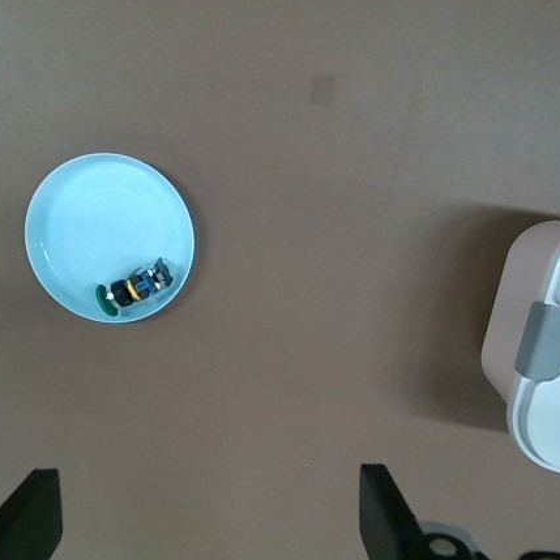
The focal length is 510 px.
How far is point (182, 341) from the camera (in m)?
0.587
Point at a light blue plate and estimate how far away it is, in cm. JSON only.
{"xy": [106, 214], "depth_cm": 55.5}
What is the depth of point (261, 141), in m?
0.533
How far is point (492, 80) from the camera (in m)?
0.510
